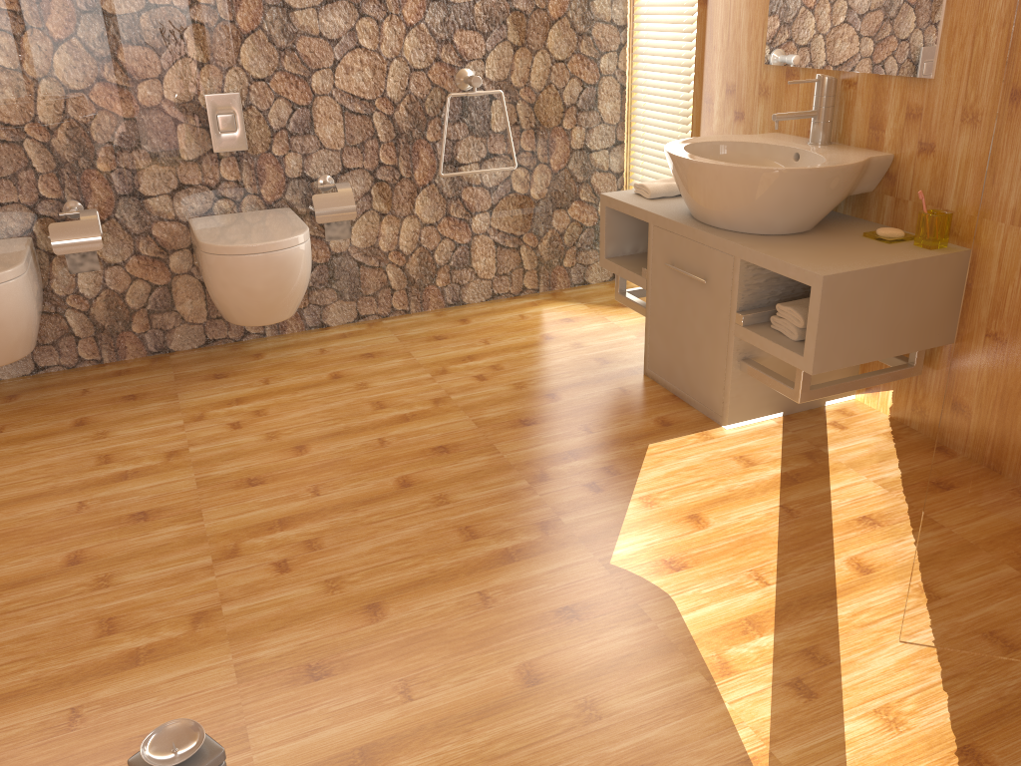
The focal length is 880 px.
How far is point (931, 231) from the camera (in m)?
2.33
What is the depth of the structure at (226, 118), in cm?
314.6
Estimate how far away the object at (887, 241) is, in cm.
246.7
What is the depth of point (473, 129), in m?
3.37
